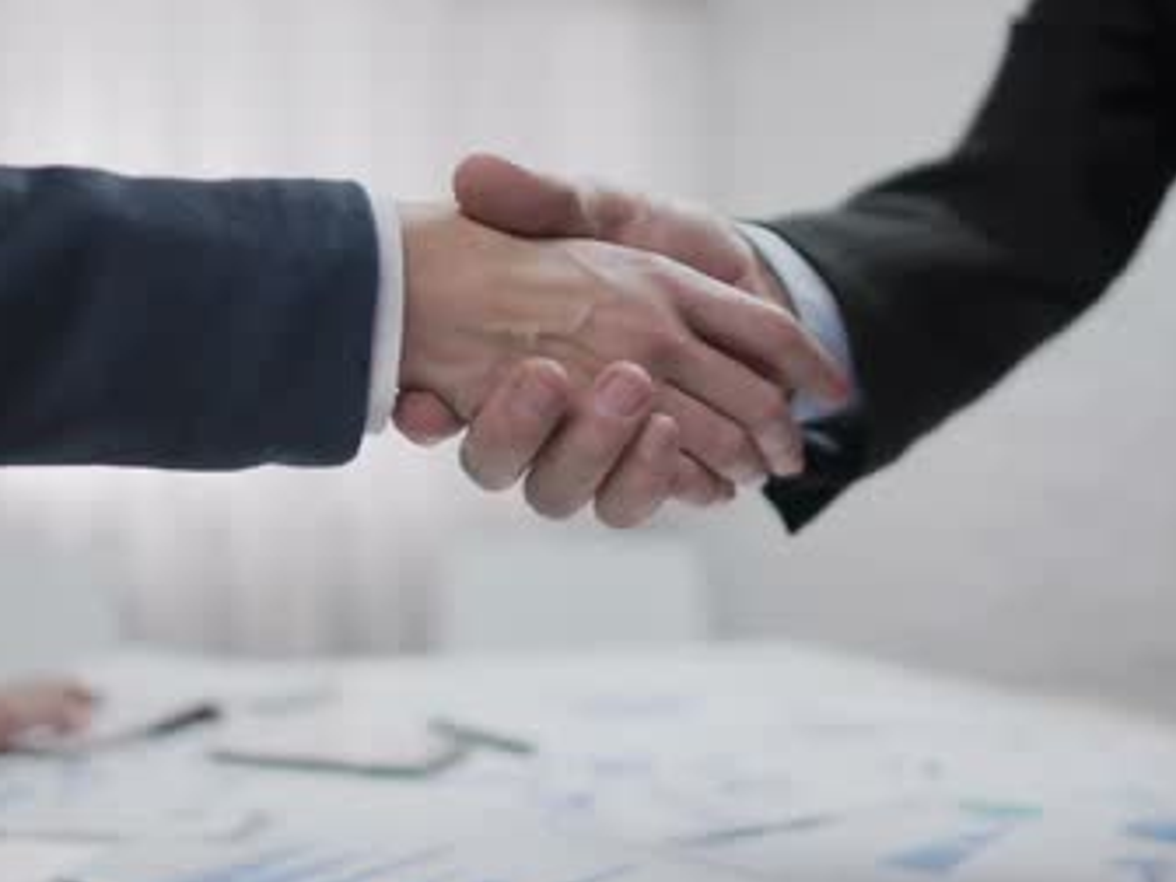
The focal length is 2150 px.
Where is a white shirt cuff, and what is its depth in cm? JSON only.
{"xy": [386, 316], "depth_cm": 76.1}
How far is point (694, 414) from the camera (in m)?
0.97
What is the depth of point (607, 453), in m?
0.93
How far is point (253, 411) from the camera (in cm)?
74.5
